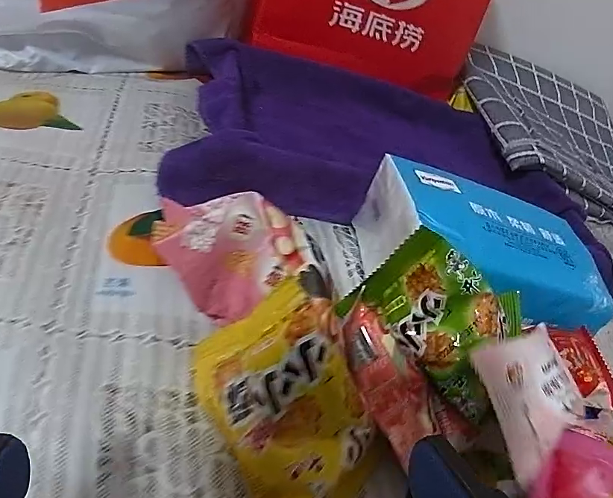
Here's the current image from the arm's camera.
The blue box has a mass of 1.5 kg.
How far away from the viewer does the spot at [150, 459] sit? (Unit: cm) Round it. around 14 cm
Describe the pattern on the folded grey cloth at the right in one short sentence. It has a grid of thin, light lines on a grey background.
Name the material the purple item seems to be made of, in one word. Fabric
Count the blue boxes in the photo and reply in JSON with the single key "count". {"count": 1}
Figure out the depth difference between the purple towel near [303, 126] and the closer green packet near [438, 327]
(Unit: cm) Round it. around 20 cm
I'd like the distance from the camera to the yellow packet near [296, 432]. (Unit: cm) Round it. around 14 cm
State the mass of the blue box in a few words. 1.5 kg
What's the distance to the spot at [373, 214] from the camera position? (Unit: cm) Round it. around 26 cm
